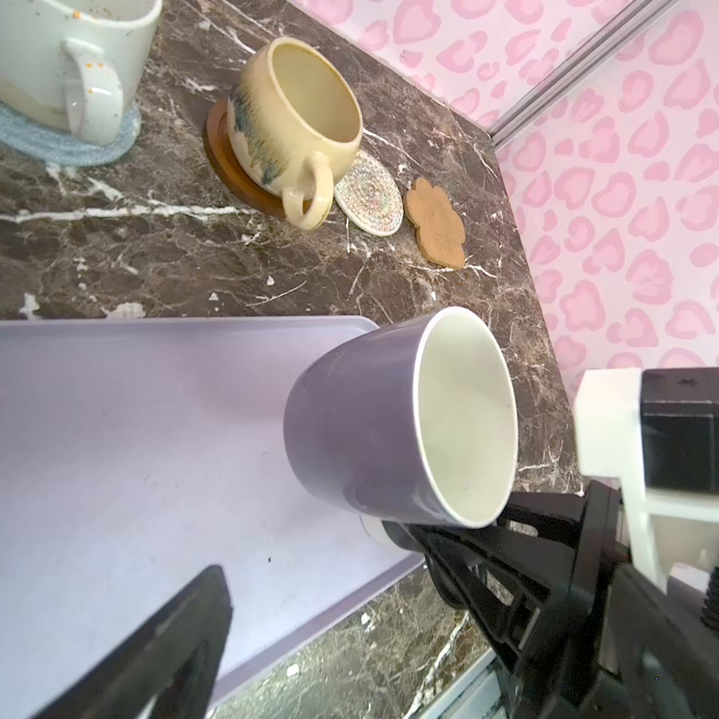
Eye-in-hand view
In the gripper's frame of reference, is the pale yellow cup at pixel (272, 118) up or down from the jaws' axis, and how much? [mm] Tell me briefly.
Answer:
Shift 103 mm up to line up.
How much should the claw move across and up or down to aim at the lavender cup at pixel (401, 423)? [mm] Tell me briefly.
Answer:
Go 4 mm to the left and 2 mm up.
What is the projected distance from the fingertips to the pale yellow cup at pixel (272, 118) along the approach direction? [mm] Tell me briefly.
Answer:
275 mm.
In the wrist camera image, does the gripper need to move up or down to point straight at the grey-blue coaster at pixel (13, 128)? Tell me briefly.
Answer:
The answer is up.
Going 400 mm along the direction the fingers point: short of the grey-blue coaster still? Return a boolean.
Answer:
false
Operator check: the grey-blue coaster left or right of TCP? Tell me briefly.
Answer:
I'm going with left.
Tell me if the tray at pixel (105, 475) is further right than the fingers. Return a boolean.
Answer:
false
How far must I translate sideways so my jaws align with the pale yellow cup at pixel (272, 118)? [mm] Tell me briefly.
Answer:
It comes to 100 mm to the left.
